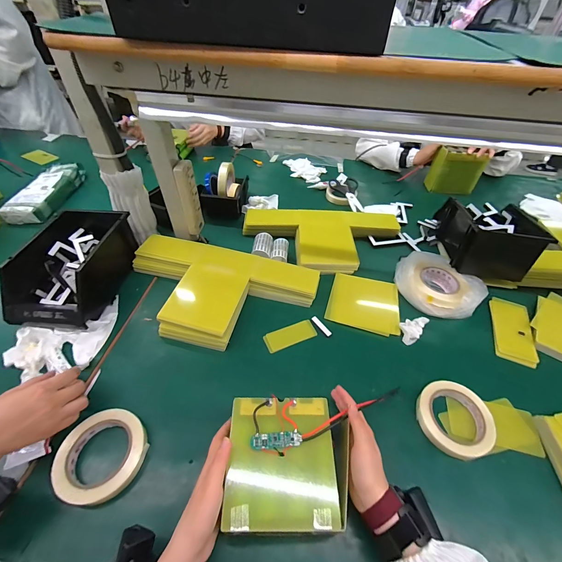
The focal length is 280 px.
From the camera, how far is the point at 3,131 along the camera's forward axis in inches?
49.22

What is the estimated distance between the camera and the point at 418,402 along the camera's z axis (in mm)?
486

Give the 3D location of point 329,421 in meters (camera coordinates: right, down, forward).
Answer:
(0.067, 0.192, 0.398)

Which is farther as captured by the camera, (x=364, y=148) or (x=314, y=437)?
(x=364, y=148)

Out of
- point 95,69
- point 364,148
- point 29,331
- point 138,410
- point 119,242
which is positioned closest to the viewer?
point 95,69

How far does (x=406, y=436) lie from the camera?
0.461m

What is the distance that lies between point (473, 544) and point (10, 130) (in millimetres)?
1982

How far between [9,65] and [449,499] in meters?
1.882

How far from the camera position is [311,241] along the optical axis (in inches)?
28.68

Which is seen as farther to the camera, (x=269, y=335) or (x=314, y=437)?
(x=269, y=335)

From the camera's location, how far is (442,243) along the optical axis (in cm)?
75.2

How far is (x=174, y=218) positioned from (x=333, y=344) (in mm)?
466

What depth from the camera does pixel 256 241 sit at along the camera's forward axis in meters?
0.699

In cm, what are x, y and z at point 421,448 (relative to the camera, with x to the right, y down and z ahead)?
(22.0, 25.9, 45.1)

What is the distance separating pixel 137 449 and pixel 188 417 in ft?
0.267

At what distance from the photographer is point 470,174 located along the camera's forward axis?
0.877m

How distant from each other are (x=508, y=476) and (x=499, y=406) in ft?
0.341

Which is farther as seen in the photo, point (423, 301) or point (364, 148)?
point (364, 148)

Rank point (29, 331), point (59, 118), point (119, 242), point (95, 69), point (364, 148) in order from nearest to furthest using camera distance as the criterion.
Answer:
1. point (95, 69)
2. point (29, 331)
3. point (119, 242)
4. point (364, 148)
5. point (59, 118)

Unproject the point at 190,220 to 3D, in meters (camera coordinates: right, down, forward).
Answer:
(-0.215, -0.147, 0.676)

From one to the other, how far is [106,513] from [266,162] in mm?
1040

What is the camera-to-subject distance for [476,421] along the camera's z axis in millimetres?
464

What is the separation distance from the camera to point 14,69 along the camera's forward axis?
112.0 centimetres
